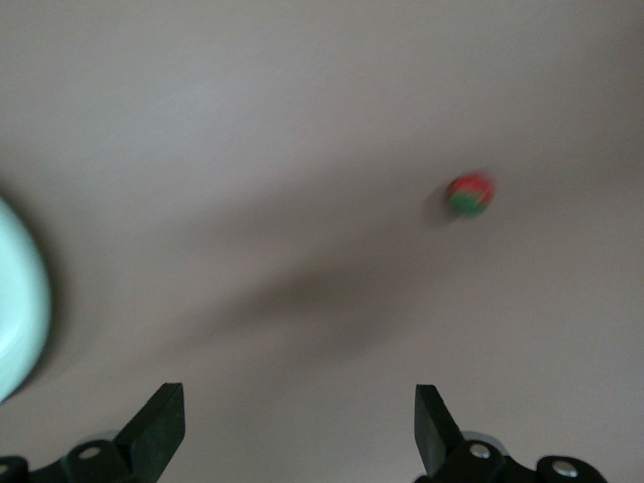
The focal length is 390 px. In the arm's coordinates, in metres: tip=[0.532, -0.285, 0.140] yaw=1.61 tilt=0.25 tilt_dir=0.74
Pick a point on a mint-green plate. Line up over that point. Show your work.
Mint-green plate: at (25, 291)
Spot straight below the gripper: (280, 278)
Offset right in the image ≈ -0.168 m
Offset up in the image ≈ 0.011 m, ignoring height (the point only appears below the landing spot because of the viewpoint)
Image right, in the arm's axes = (cos(yaw), sin(yaw)) = (cos(1.61), sin(1.61)) = (-0.039, 0.999)
Image up, in the arm's axes = (-sin(yaw), cos(yaw)) = (-0.999, -0.039)
Move = offset right × image right + offset up × image up = -0.168 × (-0.039, 0.999) + 0.011 × (-0.999, -0.039) = (-0.004, -0.168) m
Goal = tip + move = (0.532, -0.285) + (-0.004, -0.168) = (0.528, -0.453) m
Length of the move = √((-0.004)² + (-0.168)²) = 0.168 m
Lined up already (within 0.02 m)? 0.168 ≥ 0.02, so no
